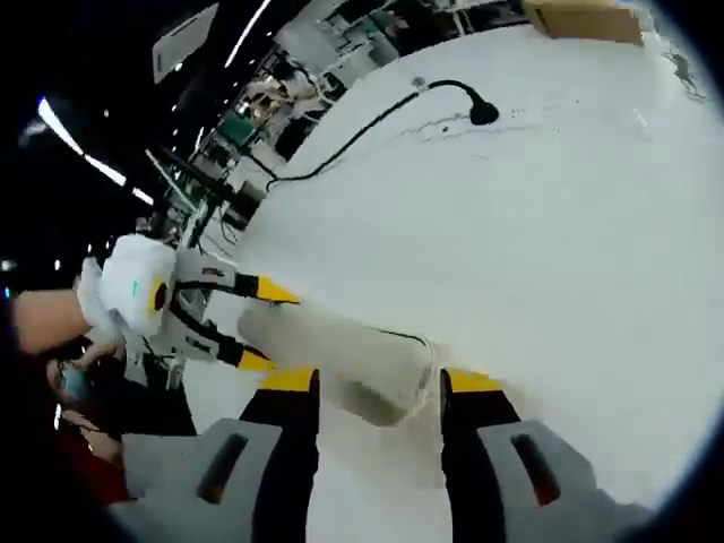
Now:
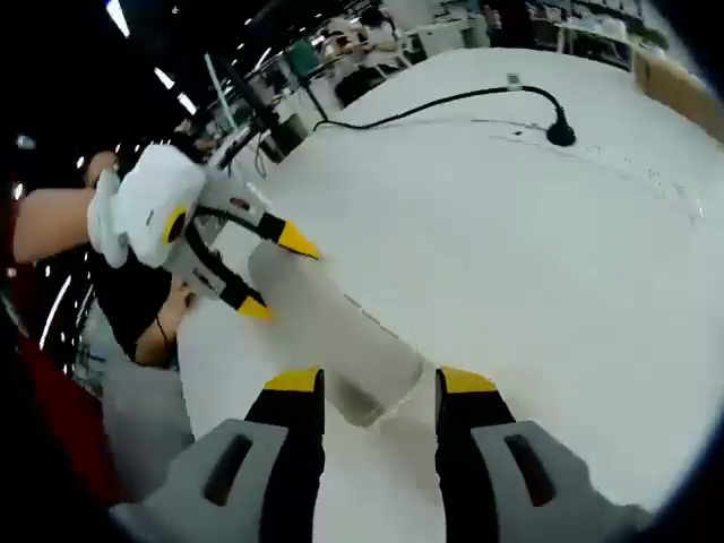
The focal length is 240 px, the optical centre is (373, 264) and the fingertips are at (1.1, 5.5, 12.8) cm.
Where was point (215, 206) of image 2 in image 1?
[191, 279]
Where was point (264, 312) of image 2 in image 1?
[265, 364]
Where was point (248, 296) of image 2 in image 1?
[244, 352]
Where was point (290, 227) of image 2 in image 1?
[264, 281]
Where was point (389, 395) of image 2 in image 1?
[406, 397]
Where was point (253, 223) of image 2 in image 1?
[229, 285]
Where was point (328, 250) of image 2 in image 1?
[306, 293]
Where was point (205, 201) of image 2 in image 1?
[181, 277]
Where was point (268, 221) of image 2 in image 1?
[241, 279]
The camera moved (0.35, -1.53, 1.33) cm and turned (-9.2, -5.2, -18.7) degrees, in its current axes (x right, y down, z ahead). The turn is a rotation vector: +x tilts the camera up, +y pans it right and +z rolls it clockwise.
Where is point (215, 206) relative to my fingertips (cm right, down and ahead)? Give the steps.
Match in image 1: (191, 279)
Lens distortion: too large to triangulate
Depth by eye ≈ 17.3 cm
Right of the camera ≈ -13.9 cm
Down from the camera ≈ -5.1 cm
From the fingertips = (right, down, depth) − fingertips = (-13.9, -5.1, 17.3) − (1.1, 5.5, 12.8) = (-15.0, -10.6, 4.5) cm
Between the fingers? no
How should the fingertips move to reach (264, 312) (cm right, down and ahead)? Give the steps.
Match in image 1: (265, 364)
Lens distortion: too large to triangulate
Depth by eye ≈ 21.4 cm
Right of the camera ≈ -10.8 cm
Down from the camera ≈ 4.8 cm
From the fingertips = (right, down, depth) − fingertips = (-10.8, 4.8, 21.4) − (1.1, 5.5, 12.8) = (-11.9, -0.7, 8.6) cm
Between the fingers? no
